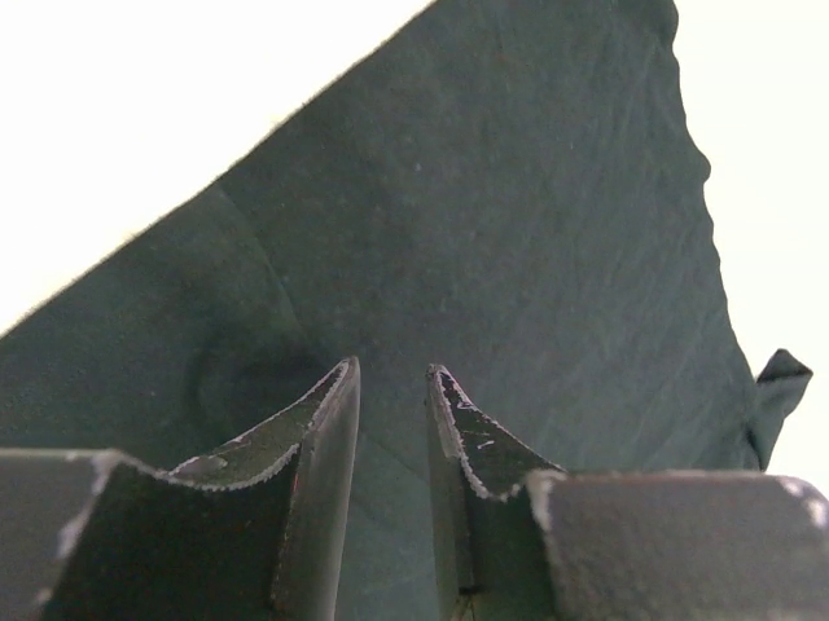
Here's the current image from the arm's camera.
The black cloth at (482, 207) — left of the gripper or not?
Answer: No
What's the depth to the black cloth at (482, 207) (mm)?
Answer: Looks like 239 millimeters.
